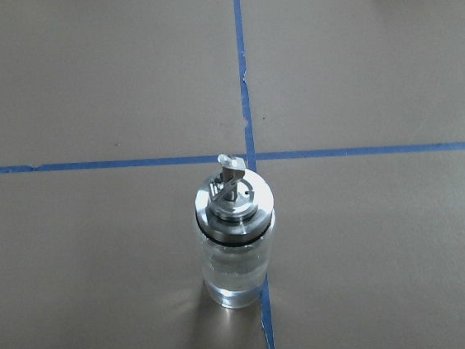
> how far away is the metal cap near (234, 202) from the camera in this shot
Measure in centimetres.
Around 22.6 centimetres
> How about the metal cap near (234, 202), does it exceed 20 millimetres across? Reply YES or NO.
YES
